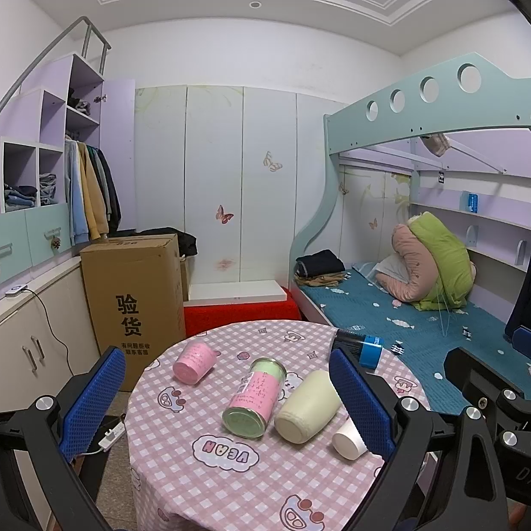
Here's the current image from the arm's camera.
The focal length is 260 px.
If the two objects were slid sideways until they lined up along the camera's line of sight, which would block the other from view, the white paper cup located at <346, 440> or the small pink cup located at <197, 359>?

the white paper cup

After swapping the positions of the small pink cup located at <197, 359> and the white paper cup located at <346, 440> in an editor, which side of the small pink cup located at <197, 359> is the white paper cup located at <346, 440> on, right or left?

left

If you cropped rows off the top of the photo one at a time, which of the small pink cup located at <197, 359> or the white paper cup located at <346, 440> would disappear first?

the small pink cup

Cropping away the lower part of the picture bit by bit, which of the small pink cup located at <197, 359> or the white paper cup located at <346, 440> is the last to remain?

the small pink cup

